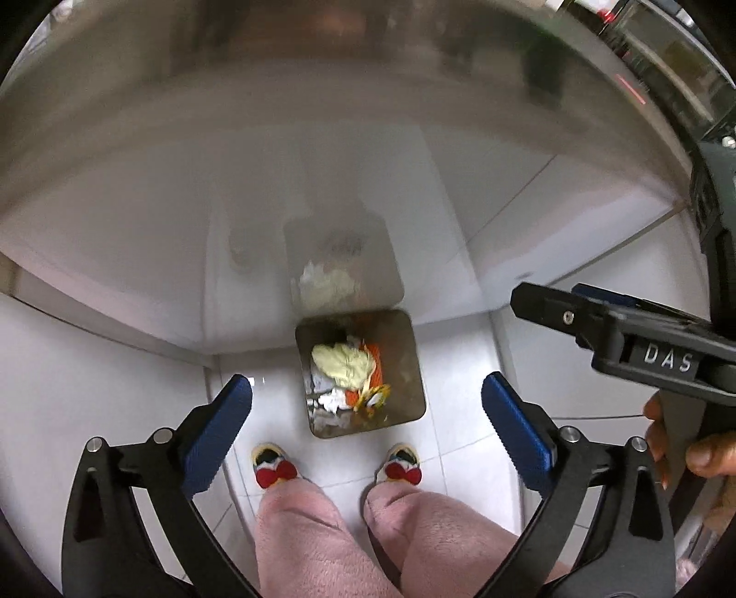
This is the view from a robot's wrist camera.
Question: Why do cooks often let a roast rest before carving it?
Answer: Resting helps the meat hold on to its juices, so it stays moister when it is sliced.

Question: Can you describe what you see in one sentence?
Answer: I'm looking down at an open bin holding crumpled, colorful trash on a white tiled floor, with a person in fuzzy pink pants standing beside it and black gripper parts with blue pads in the foreground.

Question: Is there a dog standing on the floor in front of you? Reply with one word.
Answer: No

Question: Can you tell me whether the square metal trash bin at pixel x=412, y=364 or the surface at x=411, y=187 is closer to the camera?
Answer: The surface at x=411, y=187 sits closer.

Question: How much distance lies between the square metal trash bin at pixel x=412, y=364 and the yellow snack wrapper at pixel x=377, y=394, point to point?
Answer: 0.107 meters

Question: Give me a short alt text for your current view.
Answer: An open bin of trash on a tiled floor, seen from above between gripper jaws.

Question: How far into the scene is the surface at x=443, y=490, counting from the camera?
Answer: Its depth is about 0.723 meters.

